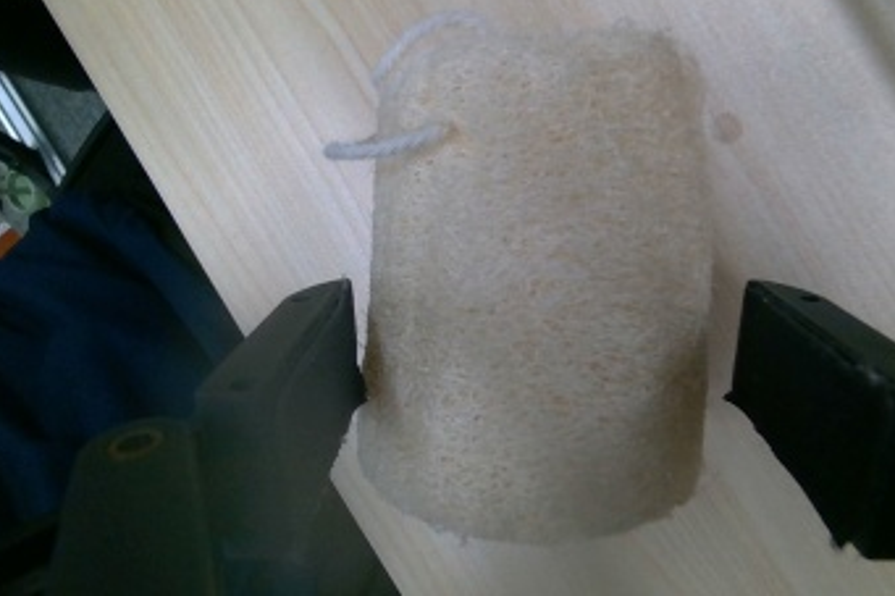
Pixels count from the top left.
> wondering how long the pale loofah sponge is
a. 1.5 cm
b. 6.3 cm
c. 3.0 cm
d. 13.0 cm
b
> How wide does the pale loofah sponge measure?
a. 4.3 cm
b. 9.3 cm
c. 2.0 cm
a
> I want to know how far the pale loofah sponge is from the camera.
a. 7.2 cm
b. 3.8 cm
a
